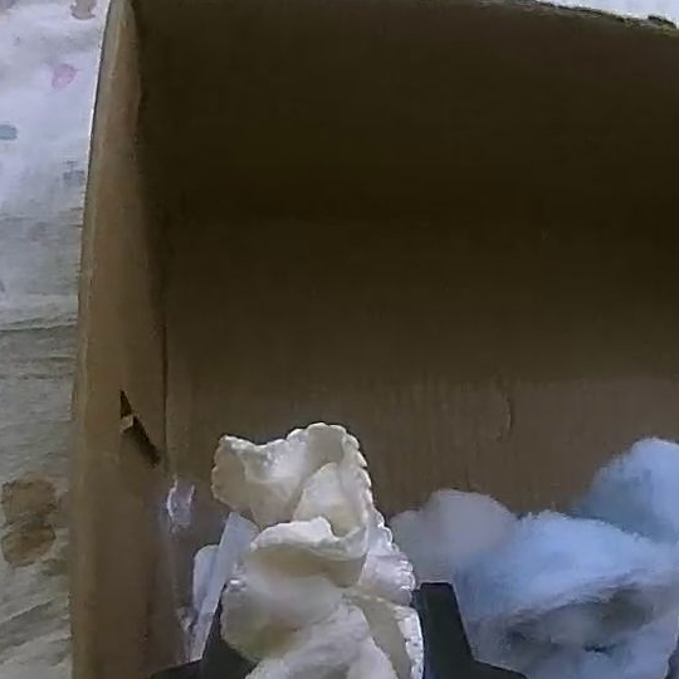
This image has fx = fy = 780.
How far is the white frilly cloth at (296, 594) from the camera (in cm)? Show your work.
True size ≈ 2.7 cm
Opposite edges: (220, 602), (414, 583)
Size in the image = √((414 - 220)² + (602 - 583)²) = 195 px
Distance = focal length × true size / size in the image = 780 × 2.7 / 195 = 10.8 cm
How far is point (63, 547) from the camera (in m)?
0.227
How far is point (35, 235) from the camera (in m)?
0.301
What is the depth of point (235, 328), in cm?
23.5
